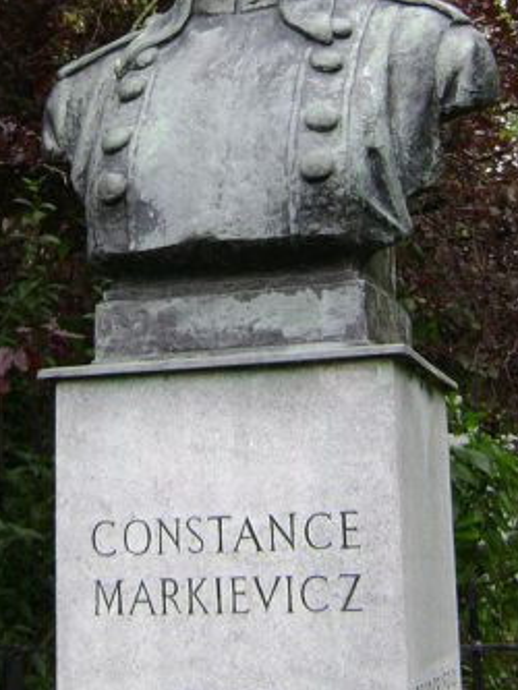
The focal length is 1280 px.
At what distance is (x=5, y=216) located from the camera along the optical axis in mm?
5744

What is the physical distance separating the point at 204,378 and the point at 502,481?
3.61 m

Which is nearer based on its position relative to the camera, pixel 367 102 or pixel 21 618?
pixel 367 102

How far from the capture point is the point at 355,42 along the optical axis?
3.33 m

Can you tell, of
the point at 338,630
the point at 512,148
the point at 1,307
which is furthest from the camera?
the point at 512,148

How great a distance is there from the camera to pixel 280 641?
298 cm

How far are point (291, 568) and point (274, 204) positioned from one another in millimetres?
872

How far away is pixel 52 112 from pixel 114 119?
0.32m

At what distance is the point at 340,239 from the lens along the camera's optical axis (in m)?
3.11

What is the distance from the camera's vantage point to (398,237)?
126 inches

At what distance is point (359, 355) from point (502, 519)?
3.62m

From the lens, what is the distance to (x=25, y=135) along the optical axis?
5.09m

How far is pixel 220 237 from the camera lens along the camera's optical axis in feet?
10.3

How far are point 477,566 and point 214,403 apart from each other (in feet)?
12.1

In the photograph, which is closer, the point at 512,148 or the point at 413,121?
the point at 413,121

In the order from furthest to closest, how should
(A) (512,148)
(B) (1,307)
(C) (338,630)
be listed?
(A) (512,148)
(B) (1,307)
(C) (338,630)

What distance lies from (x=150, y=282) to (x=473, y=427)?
334cm

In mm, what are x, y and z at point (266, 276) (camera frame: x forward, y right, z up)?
(3228, 18, 173)

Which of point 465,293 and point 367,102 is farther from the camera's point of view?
point 465,293

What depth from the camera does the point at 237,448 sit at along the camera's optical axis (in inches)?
120

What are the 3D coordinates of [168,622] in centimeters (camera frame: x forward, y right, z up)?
(307, -21, -65)

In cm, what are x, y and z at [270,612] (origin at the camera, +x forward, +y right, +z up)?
(299, 3, -61)

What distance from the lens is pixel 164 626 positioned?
10.1 ft
